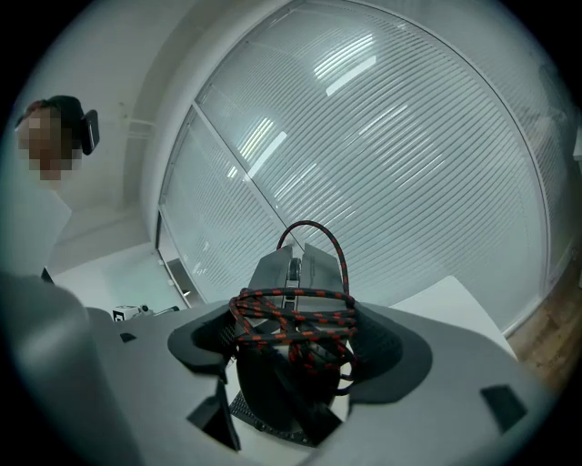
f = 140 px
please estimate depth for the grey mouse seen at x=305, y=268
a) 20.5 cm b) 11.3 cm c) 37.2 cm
b
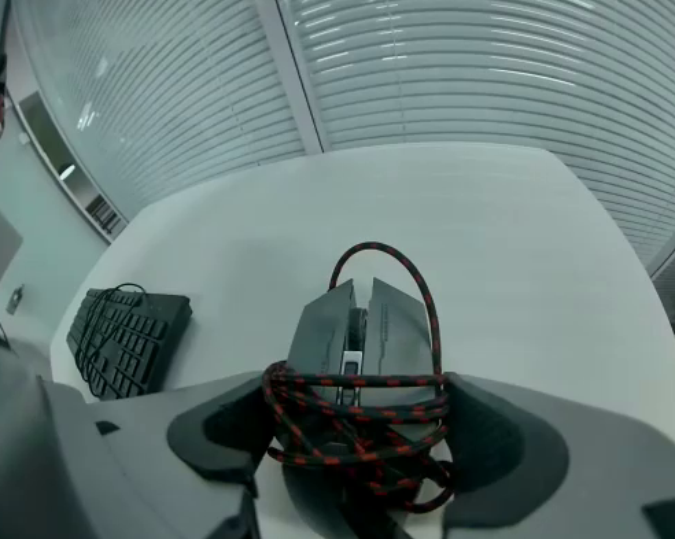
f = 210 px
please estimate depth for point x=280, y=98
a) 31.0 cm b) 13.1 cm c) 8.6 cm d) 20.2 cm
a
